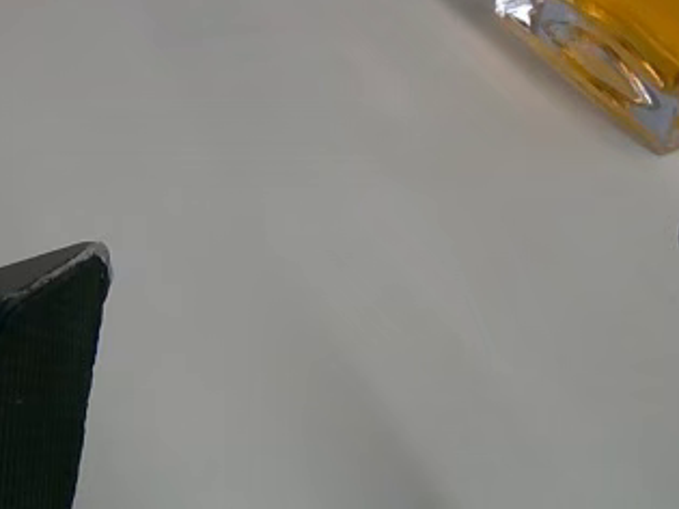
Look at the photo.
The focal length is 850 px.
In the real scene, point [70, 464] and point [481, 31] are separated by 0.249 m, point to point.
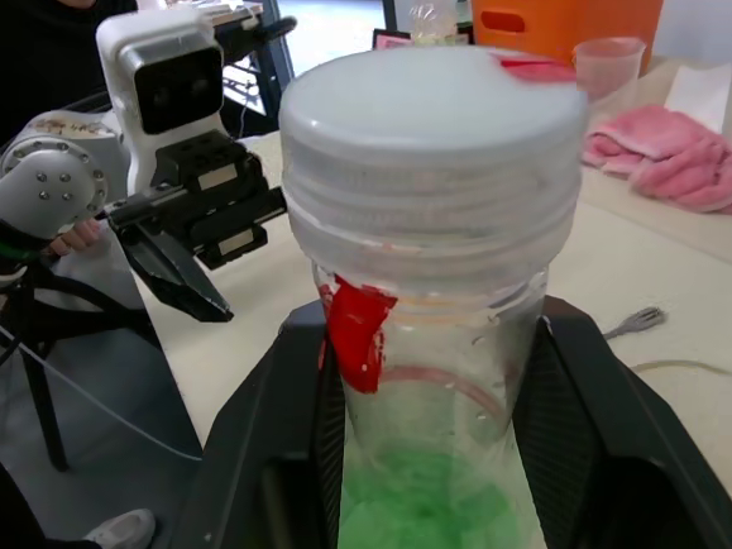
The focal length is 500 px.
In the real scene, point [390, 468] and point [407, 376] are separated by 0.025 m, point to point.
